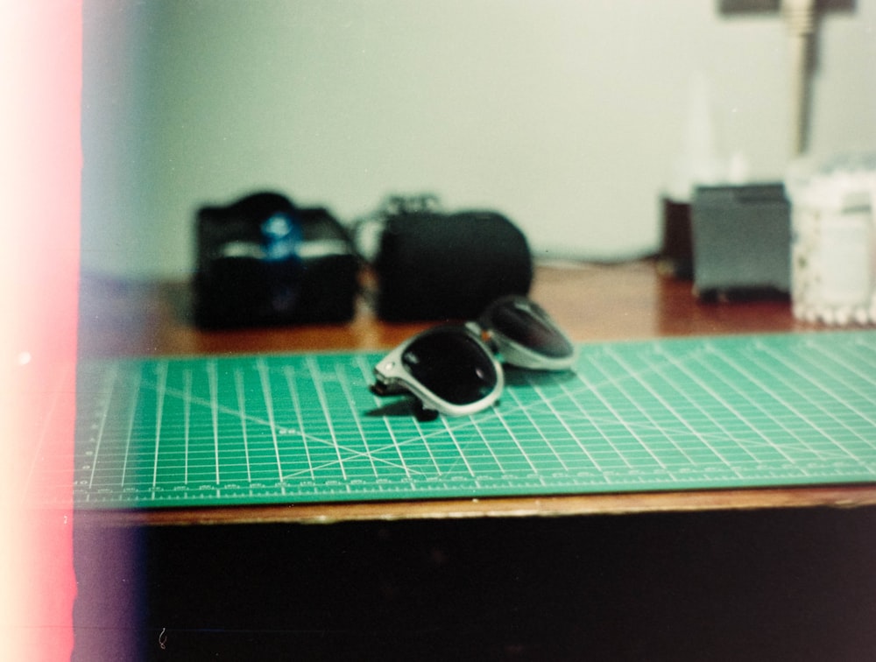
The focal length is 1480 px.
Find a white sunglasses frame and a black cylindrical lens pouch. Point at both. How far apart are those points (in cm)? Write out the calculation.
White sunglasses frame: pixel (490, 348), depth ≈ 95.5 cm
Black cylindrical lens pouch: pixel (448, 264), depth ≈ 104.7 cm
Difference in the image plane ≈ 6.4 cm
Depth difference = 104.7 - 95.5 = 9.2 cm
Straight-line distance = √(difference in the image plane² + depth difference²) = √(6.4² + 9.2²) = 11.2 cm
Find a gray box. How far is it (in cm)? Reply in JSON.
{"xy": [741, 240], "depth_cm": 109.0}
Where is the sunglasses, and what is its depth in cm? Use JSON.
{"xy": [472, 359], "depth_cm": 88.6}
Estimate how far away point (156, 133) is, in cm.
115.3
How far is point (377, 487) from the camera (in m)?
0.763
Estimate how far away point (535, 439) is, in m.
0.829
